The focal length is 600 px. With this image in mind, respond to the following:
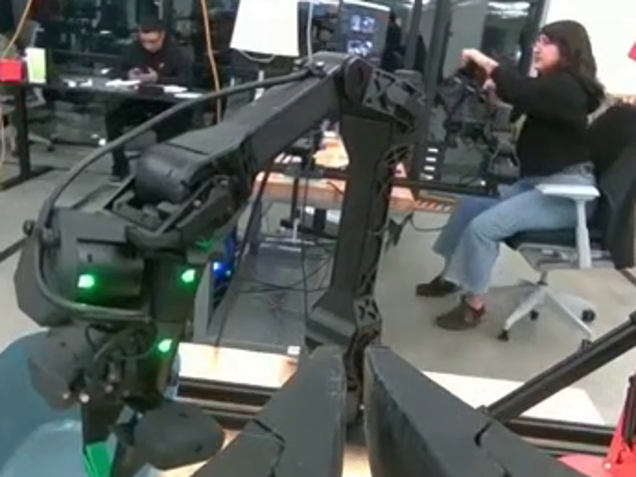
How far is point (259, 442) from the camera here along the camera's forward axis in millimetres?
67

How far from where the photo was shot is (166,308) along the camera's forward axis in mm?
433

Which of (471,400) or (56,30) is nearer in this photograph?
(471,400)

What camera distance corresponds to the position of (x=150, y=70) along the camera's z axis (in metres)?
3.86

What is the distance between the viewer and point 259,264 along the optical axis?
2936 mm

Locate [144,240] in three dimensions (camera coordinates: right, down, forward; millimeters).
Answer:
(-118, 2, 402)

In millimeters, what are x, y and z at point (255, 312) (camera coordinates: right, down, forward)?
(-264, 311, 2488)

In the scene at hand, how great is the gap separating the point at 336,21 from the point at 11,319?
2.18 metres

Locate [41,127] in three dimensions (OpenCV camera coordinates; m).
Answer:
(-2.316, -0.922, 4.958)

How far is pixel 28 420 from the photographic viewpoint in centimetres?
64.1

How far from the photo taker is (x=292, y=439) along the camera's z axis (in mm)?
68

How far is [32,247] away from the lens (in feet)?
1.30

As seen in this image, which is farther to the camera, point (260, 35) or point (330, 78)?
point (260, 35)

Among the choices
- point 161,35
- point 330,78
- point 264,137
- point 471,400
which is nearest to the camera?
point 264,137

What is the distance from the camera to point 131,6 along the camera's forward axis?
14.378 ft

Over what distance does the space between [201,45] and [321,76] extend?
3.71 metres

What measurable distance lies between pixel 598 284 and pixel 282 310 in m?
2.07

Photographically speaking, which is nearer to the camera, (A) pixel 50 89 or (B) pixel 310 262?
(B) pixel 310 262

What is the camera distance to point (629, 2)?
4053 mm

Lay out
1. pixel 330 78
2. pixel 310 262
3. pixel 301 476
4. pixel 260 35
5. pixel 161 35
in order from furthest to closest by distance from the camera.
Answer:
pixel 161 35 → pixel 310 262 → pixel 260 35 → pixel 330 78 → pixel 301 476

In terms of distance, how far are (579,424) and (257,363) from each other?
0.43 meters

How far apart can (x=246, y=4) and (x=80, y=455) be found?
6.404 feet

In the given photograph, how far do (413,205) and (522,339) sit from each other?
130.8 centimetres
